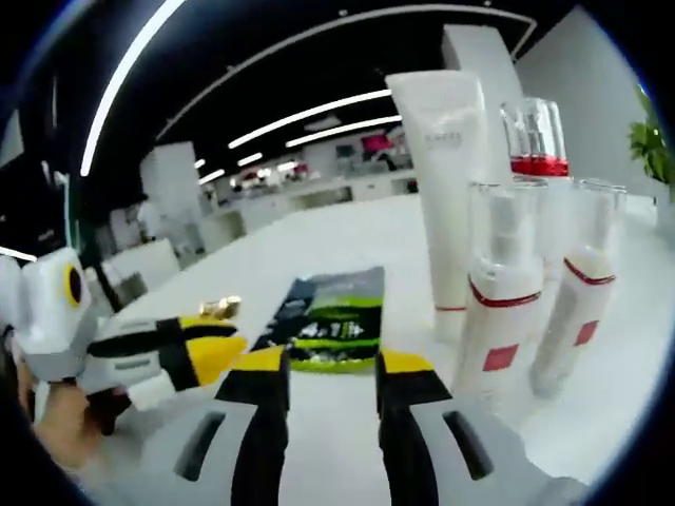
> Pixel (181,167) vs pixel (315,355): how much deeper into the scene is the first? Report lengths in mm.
3078
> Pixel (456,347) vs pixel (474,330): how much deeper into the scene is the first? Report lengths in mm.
63
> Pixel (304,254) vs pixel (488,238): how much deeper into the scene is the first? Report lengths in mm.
358
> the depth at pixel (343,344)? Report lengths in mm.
175
